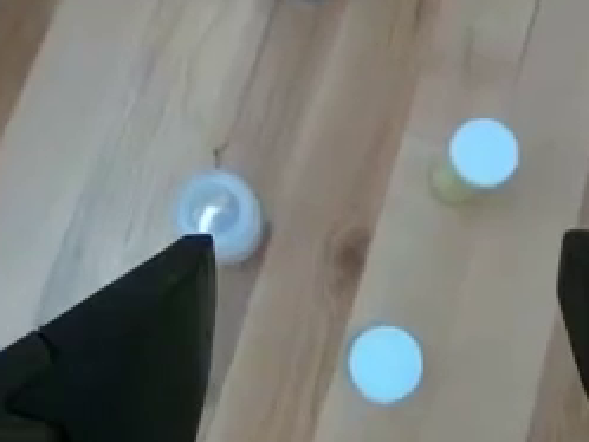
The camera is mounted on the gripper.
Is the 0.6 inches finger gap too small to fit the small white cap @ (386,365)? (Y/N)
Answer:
Y.
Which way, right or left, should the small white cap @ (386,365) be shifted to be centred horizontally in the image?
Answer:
Left.
